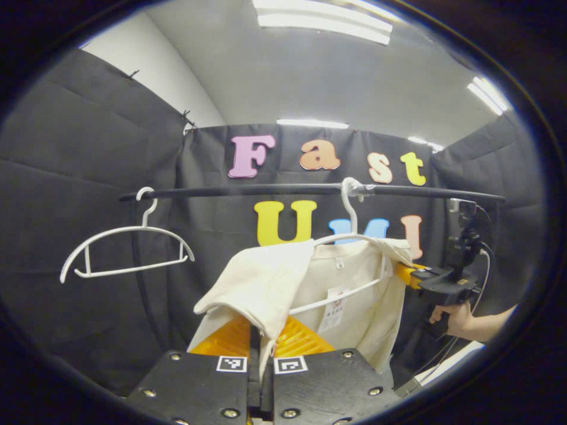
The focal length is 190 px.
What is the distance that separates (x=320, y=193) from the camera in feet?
1.030

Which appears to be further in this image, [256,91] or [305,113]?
[305,113]

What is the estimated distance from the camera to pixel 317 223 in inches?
40.42

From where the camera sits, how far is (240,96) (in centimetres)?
227.2

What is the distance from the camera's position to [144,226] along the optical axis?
315 mm

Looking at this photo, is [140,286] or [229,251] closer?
[140,286]

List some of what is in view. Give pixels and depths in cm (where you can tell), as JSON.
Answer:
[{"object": "white hanger", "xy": [349, 239]}, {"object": "black rail", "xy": [296, 190], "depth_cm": 31.9}, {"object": "cream garment", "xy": [261, 281]}]

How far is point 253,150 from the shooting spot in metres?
1.177

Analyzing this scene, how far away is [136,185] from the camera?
730 mm

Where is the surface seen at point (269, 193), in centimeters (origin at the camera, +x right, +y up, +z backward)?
(-2.4, 3.8, -32.8)

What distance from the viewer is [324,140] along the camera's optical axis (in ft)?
3.888

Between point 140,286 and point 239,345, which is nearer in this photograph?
point 239,345

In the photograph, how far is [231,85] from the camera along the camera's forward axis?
199.0 centimetres

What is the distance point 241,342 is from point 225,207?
3.370 feet

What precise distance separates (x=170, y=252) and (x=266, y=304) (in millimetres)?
1042

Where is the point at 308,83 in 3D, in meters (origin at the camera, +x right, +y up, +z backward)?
(0.406, 1.940, -1.940)

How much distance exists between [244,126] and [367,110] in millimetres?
2204

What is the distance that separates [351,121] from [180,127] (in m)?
2.705
